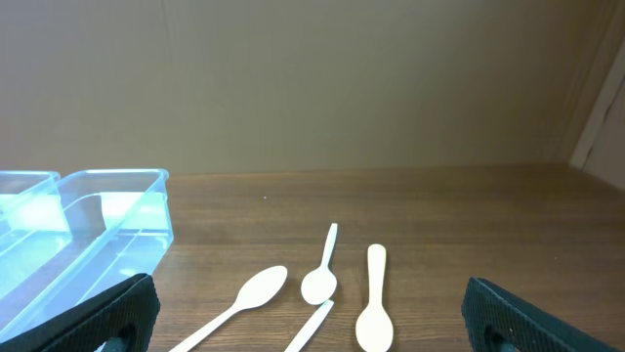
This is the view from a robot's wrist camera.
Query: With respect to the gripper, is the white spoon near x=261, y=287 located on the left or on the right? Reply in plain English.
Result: The white spoon near x=261, y=287 lies to the gripper's left.
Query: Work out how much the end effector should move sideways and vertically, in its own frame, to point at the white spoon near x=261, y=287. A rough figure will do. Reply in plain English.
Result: The sideways and vertical offset from the gripper's axis to the white spoon near x=261, y=287 is 5 centimeters left and 18 centimeters down.
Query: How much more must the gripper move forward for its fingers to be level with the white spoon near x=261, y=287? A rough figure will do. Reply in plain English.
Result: In the pointing direction, the distance still to close between the jaws and the white spoon near x=261, y=287 is 19 centimeters.
